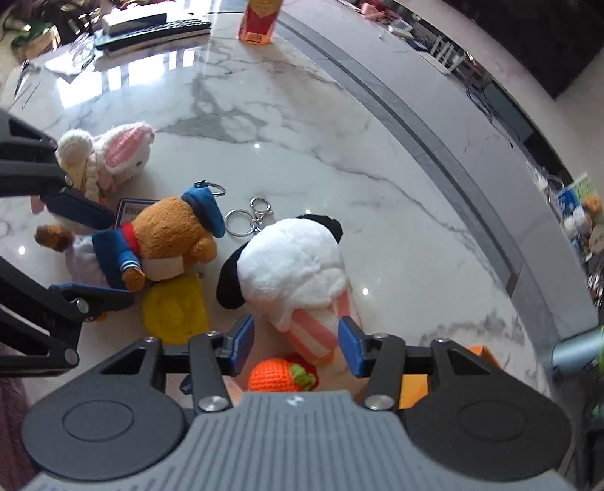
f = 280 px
Work out how far the yellow pouch at (175,309) is from the camera's viewpoint.
a: 19 cm
b: 58 cm
c: 33 cm
Answer: a
Work out how far the white-and-pink crochet rabbit at (110,159) is from the camera's viewpoint.
a: 17 cm
b: 37 cm
Answer: a
Work out how far the white-and-black plush dog at (295,272) is from the camera's viewpoint.
a: 5 cm
b: 10 cm
c: 18 cm
d: 3 cm
Answer: c
Work out how far the keyboard at (150,32) is from the camera's viewpoint.
a: 32 cm
b: 20 cm
Answer: a
Work out how far the surface at (429,313) is from the camera's viewpoint.
a: 29 cm
b: 55 cm
c: 103 cm
Answer: a
Work out how far the surface at (474,83) is from the camera's viewpoint.
a: 173 cm
b: 372 cm
c: 254 cm
d: 119 cm
Answer: d
